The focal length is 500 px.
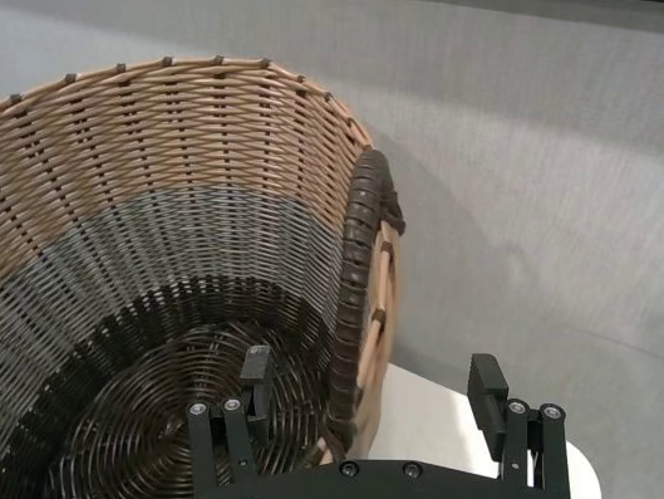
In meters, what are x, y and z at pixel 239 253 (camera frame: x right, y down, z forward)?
(-0.100, 0.004, 0.537)

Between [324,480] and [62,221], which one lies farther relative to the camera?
[62,221]

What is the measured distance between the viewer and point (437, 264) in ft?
2.001

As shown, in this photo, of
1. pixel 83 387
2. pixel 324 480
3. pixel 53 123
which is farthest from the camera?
pixel 83 387

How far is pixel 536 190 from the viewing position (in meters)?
0.473

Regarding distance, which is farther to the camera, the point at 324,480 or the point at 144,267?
the point at 144,267

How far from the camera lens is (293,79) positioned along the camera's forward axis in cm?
41.1

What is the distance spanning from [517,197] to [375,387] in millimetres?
325

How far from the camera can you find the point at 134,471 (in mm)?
479

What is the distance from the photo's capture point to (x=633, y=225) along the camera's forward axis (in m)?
0.446

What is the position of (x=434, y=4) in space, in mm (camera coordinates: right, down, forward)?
(87, -208, 411)

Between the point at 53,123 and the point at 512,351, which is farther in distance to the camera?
the point at 512,351

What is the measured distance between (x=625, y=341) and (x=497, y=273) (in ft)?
0.497

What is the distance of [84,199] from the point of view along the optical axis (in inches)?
17.20

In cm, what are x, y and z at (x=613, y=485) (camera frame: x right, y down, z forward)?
(40.1, 33.6, 70.4)

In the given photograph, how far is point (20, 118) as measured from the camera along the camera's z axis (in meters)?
0.370

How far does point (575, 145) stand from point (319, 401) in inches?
13.53

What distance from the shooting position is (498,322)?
616 mm

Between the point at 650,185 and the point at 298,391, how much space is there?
0.383 meters

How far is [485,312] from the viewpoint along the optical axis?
2.026 ft

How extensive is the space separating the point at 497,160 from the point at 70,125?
38.1cm

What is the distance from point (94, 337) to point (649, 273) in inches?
21.79

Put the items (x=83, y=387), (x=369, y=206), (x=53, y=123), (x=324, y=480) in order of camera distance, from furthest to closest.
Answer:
(x=83, y=387) → (x=53, y=123) → (x=369, y=206) → (x=324, y=480)
